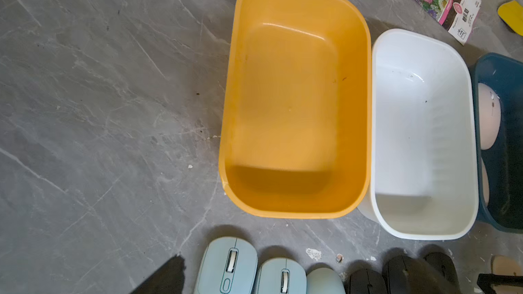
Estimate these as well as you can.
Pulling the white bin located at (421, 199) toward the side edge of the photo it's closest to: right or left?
right
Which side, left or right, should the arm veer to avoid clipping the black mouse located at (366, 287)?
left
